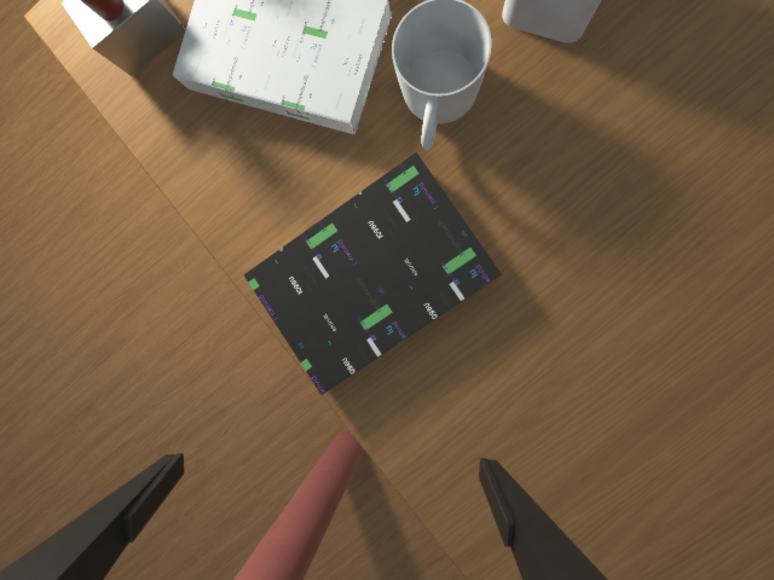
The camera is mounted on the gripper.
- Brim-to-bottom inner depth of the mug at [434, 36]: 3 inches
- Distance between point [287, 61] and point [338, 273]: 9 inches
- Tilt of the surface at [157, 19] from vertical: 0 deg
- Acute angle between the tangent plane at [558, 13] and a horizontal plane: 90 deg
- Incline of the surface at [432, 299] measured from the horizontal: 0 deg
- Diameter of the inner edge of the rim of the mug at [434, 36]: 3 inches
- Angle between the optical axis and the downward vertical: 6 deg
